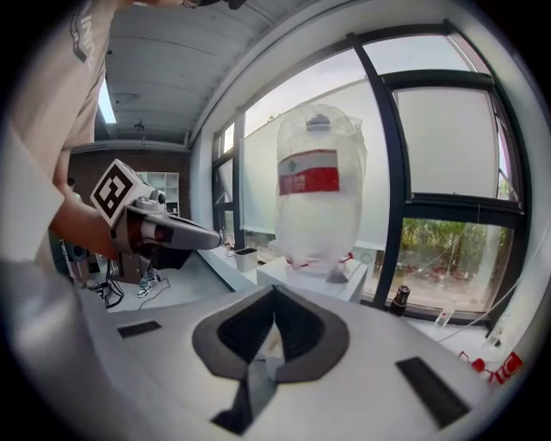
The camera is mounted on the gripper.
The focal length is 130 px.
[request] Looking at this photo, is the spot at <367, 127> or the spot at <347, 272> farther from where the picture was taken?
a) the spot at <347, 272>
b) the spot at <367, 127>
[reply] b
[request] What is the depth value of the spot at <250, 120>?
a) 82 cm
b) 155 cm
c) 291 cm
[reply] b
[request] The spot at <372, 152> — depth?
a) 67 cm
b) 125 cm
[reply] a
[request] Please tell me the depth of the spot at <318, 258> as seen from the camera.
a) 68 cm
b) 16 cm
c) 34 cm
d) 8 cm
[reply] c
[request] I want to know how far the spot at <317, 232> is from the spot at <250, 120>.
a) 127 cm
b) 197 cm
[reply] b
